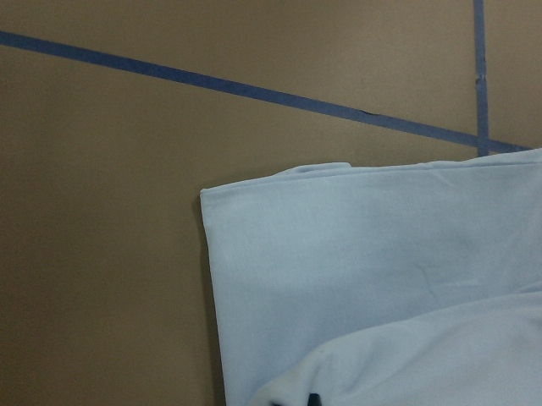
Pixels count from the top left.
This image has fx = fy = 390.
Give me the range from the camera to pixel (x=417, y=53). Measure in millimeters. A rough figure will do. About 325 millimetres.
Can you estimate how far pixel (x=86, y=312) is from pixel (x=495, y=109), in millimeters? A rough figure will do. About 339 millimetres.
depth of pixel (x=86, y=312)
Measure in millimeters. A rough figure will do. About 231 millimetres.
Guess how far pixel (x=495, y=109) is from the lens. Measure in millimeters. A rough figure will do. About 324 millimetres.
